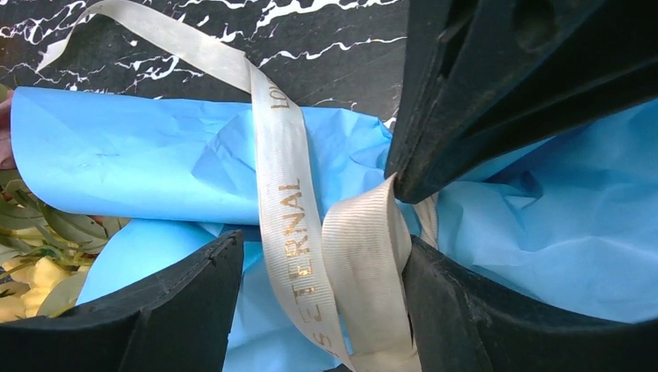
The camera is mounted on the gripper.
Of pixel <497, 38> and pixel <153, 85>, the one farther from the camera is pixel <153, 85>.
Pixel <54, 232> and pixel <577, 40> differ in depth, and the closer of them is pixel <577, 40>.
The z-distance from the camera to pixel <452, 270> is 10.2 centimeters.
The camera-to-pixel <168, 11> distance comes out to 30.7 centimeters.
